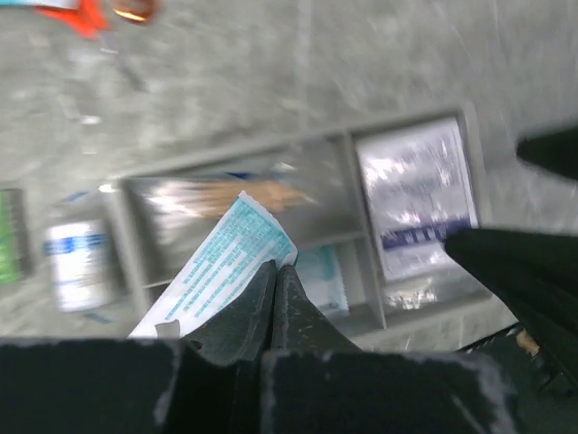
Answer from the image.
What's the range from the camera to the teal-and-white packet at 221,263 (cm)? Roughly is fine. 15cm.
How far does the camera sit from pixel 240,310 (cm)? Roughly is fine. 10cm.
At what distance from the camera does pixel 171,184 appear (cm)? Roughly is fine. 25cm.
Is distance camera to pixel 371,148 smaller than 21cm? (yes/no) No.
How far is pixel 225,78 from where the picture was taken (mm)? 273mm.
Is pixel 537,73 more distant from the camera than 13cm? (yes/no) Yes.
